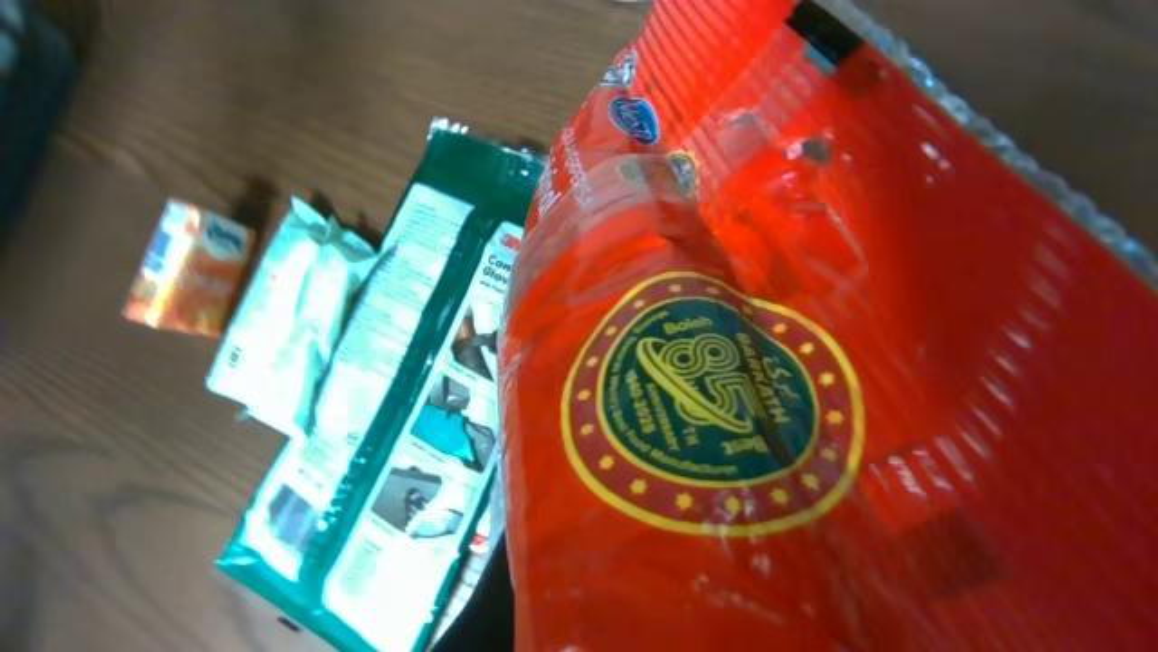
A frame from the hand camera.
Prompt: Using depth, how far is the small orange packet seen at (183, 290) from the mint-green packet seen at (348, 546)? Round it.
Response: Around 7 in.

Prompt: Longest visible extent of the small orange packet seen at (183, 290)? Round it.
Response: Around 3 in.

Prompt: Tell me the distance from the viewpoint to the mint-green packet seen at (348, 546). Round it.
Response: Around 13 in.

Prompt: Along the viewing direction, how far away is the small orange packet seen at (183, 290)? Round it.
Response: Around 14 in.

